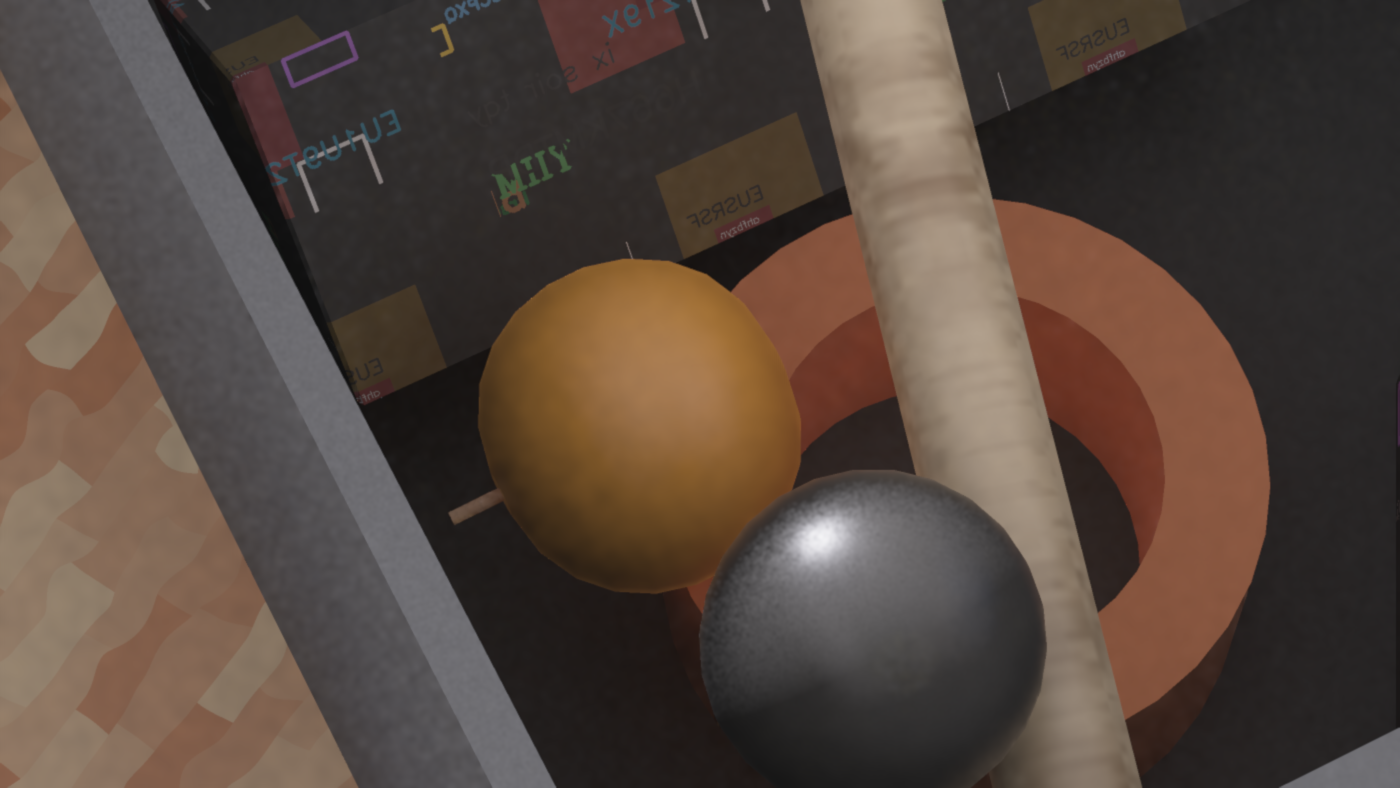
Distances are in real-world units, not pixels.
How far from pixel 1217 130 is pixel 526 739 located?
33.0cm

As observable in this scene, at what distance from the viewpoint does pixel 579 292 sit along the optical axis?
744mm

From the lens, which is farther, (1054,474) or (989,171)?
(989,171)

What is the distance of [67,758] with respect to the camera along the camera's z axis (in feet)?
2.685

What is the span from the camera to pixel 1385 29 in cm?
88.2

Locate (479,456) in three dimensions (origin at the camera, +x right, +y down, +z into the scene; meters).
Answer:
(-0.045, 0.013, 0.841)

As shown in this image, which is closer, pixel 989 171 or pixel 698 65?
pixel 698 65

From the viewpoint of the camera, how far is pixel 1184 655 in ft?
2.536

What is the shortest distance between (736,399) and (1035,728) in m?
0.084

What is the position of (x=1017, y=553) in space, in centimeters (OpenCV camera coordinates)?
(5.1, 2.6, 67.5)

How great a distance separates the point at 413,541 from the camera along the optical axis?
1.968 ft

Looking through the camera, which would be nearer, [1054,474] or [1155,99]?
[1054,474]

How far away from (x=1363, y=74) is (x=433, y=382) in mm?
207

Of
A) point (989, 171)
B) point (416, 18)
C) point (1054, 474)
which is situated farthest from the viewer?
point (989, 171)

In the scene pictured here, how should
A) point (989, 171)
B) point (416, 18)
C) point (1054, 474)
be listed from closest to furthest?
point (1054, 474)
point (416, 18)
point (989, 171)

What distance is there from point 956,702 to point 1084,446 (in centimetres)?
19.3

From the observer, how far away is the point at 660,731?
818 mm

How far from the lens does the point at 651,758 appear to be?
2.675 ft

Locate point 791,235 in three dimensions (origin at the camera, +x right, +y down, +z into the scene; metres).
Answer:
(0.019, -0.033, 0.862)

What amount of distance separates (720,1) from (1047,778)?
17.9 cm

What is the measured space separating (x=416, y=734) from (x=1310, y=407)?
0.850ft

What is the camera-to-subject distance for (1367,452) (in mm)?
842

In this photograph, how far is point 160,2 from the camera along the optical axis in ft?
2.678
